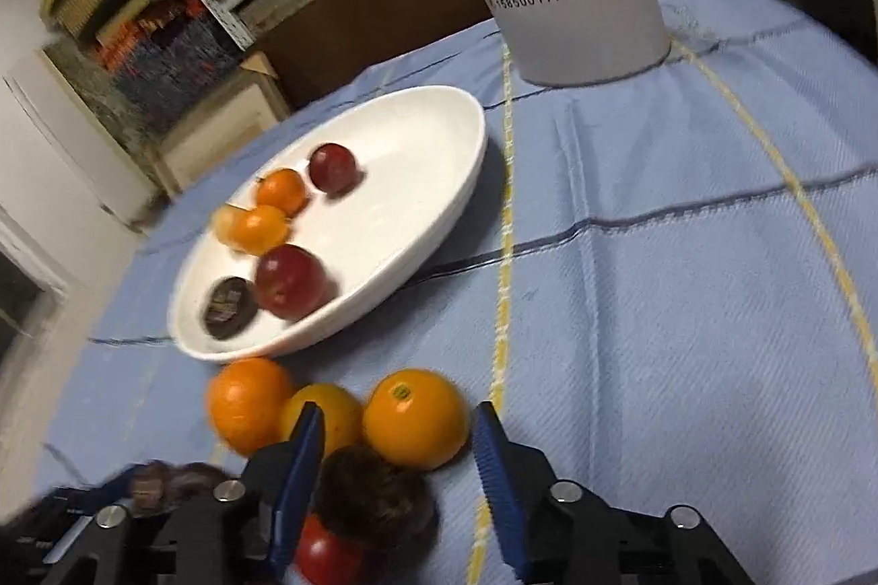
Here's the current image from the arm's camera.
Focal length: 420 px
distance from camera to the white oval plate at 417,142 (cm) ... 29
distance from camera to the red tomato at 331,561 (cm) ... 12
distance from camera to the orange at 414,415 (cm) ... 13
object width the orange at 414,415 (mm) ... 35
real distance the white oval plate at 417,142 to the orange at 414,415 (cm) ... 23
